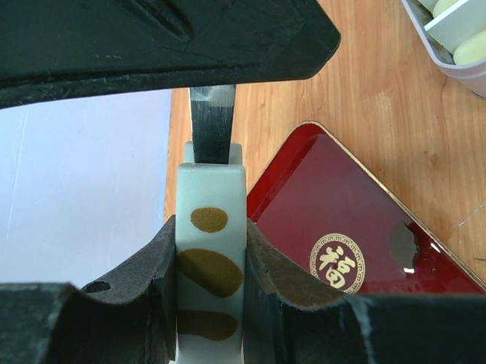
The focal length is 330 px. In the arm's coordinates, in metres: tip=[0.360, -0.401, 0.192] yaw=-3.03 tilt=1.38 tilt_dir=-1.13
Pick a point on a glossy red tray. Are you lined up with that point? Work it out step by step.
Glossy red tray: pixel (326, 214)
Where the gripper would land, going straight down: (403, 247)
Error right in the image ≈ -0.069 m
Error up in the image ≈ 0.037 m
Image right, in the arm's axes = (cos(yaw), sin(yaw)) = (cos(-3.03), sin(-3.03)) = (-0.994, -0.111)
Image up, in the arm's axes = (-sin(yaw), cos(yaw)) = (0.111, -0.994)
Move = error right * image right + error up * image up = -0.069 * (-0.994, -0.111) + 0.037 * (0.111, -0.994) = (0.073, -0.029) m
Target = tip + move = (0.360, -0.401) + (0.073, -0.029) = (0.433, -0.430) m
Length of the move = sqrt(0.073^2 + (-0.029)^2) = 0.079 m
Lined up (within 0.02 m)? 0.079 >= 0.02, so no
